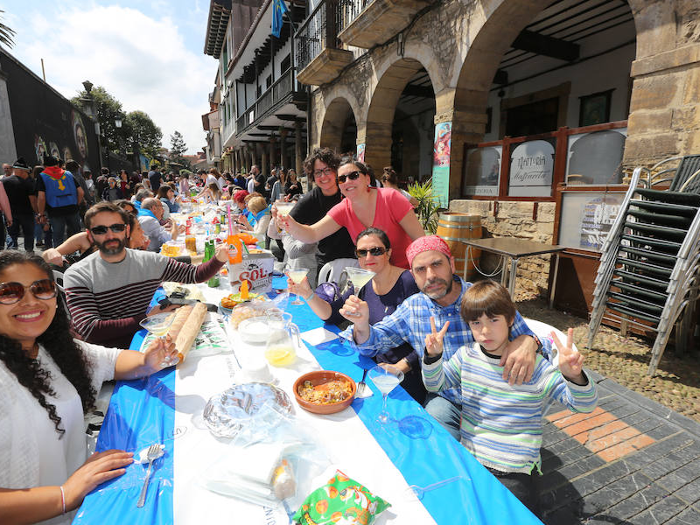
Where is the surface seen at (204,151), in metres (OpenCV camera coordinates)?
(-33.13, -25.10, 77.87)

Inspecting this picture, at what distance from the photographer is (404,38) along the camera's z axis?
788 cm

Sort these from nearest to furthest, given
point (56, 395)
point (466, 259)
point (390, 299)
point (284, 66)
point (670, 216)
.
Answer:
point (56, 395)
point (390, 299)
point (670, 216)
point (466, 259)
point (284, 66)

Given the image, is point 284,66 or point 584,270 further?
point 284,66

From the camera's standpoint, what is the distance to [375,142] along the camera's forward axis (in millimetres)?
9684

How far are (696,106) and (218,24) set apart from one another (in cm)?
3576

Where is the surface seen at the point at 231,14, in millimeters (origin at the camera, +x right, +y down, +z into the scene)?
(-9070, -18926, 26235)

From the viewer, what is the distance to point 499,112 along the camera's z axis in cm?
1022

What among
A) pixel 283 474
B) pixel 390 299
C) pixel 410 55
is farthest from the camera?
pixel 410 55

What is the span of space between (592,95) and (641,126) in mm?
4994

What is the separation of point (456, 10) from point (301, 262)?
19.2 ft

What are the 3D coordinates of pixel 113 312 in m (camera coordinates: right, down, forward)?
(-1.70, 0.36, 2.44)

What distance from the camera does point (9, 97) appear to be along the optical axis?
11.0 m

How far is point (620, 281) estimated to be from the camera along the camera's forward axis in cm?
404

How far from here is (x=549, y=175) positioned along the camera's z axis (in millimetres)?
5588

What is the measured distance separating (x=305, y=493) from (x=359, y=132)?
9.86 meters

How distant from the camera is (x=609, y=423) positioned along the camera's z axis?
9.18 feet

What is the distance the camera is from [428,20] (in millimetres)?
7166

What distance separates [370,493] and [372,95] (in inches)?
382

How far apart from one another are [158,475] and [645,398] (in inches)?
150

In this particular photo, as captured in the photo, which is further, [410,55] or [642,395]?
[410,55]

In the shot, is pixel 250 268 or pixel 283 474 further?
pixel 250 268

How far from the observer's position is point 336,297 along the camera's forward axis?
2448 mm
